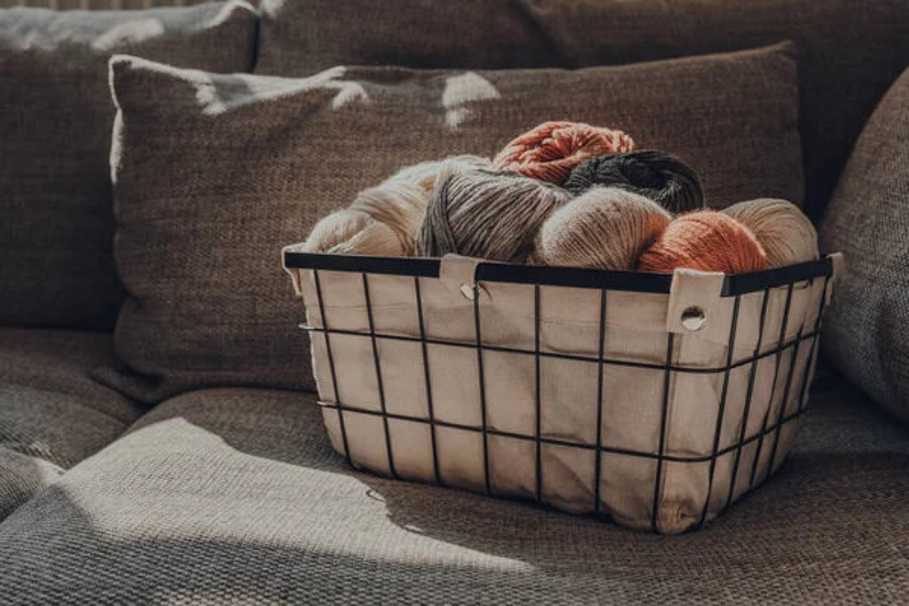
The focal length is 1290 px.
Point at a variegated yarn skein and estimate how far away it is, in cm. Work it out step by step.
Pixel: (387, 212)
Edge pixels: (311, 252), (477, 156)
Span in the image = √((477 − 311)² + (252 − 156)²) = 192 px
True span ≈ 15.2 cm
Distance = focal length × true span ÷ span in the image = 1290 × 15.2 ÷ 192 = 102.1 cm
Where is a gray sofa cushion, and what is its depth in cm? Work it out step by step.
Pixel: (349, 143)
Edge pixels: (118, 246), (791, 70)
Span in the image = √((791 − 118)² + (246 − 70)²) = 696 px
True span ≈ 68.2 cm
Distance = focal length × true span ÷ span in the image = 1290 × 68.2 ÷ 696 = 126.4 cm
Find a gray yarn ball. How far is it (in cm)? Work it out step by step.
Pixel: (488, 215)
Edge pixels: (417, 234), (571, 197)
Span in the image = √((571 − 417)² + (234 − 197)²) = 158 px
True span ≈ 11.5 cm
Distance = focal length × true span ÷ span in the image = 1290 × 11.5 ÷ 158 = 93.9 cm
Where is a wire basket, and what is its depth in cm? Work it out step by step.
Pixel: (565, 379)
Edge pixels: (315, 361), (806, 397)
Span in the image = √((806 − 315)² + (397 − 361)²) = 492 px
True span ≈ 36.4 cm
Distance = focal length × true span ÷ span in the image = 1290 × 36.4 ÷ 492 = 95.4 cm
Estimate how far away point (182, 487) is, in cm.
100.8
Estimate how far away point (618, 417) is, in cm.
92.9
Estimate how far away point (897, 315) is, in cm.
103.4
